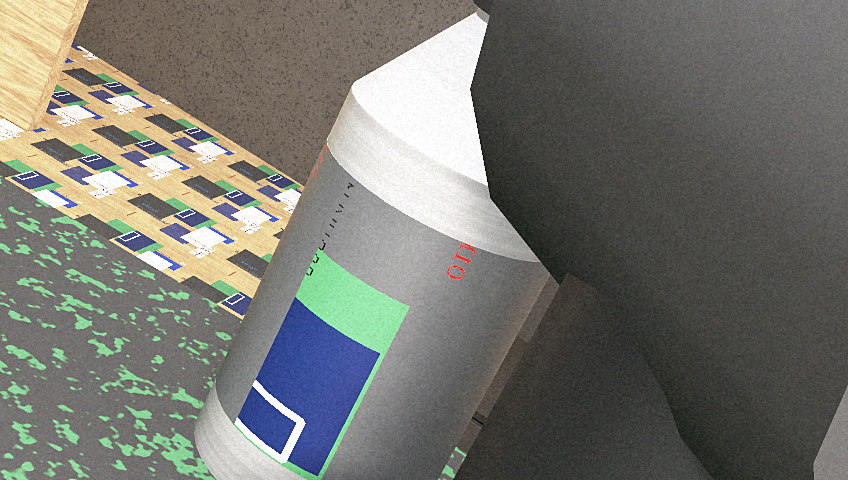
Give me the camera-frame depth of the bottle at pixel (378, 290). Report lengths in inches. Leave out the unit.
11.5
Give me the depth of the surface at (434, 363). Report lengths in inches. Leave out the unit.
11.8
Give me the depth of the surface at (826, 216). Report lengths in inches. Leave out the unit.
5.4
